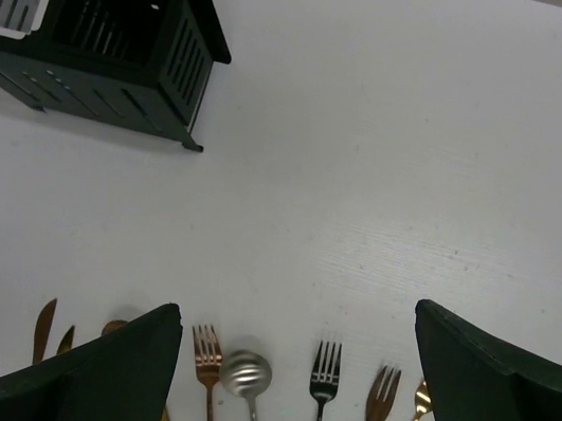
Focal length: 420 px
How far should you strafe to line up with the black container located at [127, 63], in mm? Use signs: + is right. -126
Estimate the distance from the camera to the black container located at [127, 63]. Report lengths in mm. 297
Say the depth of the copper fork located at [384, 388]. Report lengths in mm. 395
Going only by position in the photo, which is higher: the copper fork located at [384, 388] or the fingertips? The fingertips
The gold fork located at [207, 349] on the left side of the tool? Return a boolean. True
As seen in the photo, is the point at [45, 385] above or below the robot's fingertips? Below
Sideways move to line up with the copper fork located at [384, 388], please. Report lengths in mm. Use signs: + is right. 74
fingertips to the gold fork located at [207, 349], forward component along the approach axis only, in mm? 107
